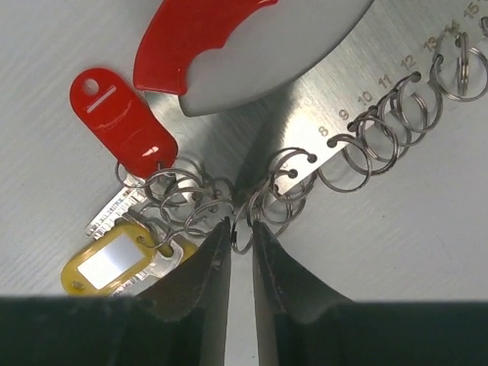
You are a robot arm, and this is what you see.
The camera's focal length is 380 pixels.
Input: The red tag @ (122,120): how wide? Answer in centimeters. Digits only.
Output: 2.3
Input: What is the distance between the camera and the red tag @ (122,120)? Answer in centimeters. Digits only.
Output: 14.8
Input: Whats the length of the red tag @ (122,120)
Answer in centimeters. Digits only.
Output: 4.7
